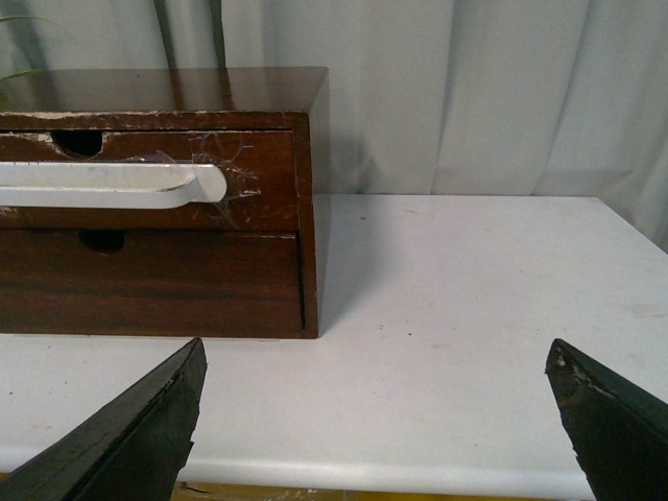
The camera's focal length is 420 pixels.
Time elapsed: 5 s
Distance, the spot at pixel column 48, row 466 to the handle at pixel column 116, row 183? 280 millimeters
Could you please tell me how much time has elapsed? 5 seconds
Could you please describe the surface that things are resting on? It is a plain white tabletop with a few small marks, in front of a pale curtain.
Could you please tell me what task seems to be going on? The gripper may be about to open or close a drawer, though it isn't touching anything yet.
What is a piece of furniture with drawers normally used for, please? It is normally used for storing and organising belongings.
